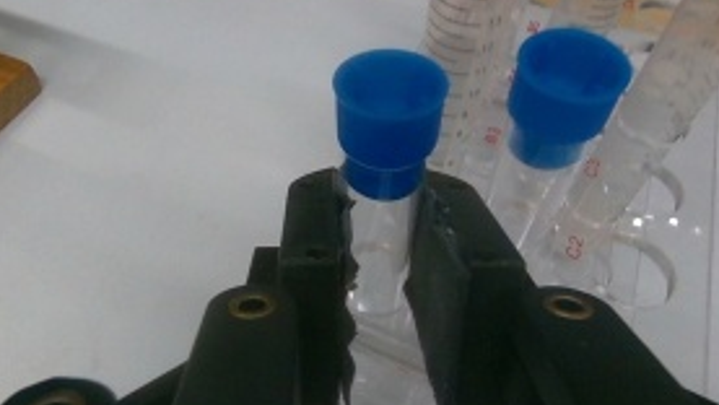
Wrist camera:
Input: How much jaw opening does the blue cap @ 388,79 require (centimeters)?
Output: 1.2 cm
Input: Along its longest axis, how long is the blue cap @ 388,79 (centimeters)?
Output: 2.0 cm
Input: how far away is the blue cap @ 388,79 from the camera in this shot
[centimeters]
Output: 6.9 cm
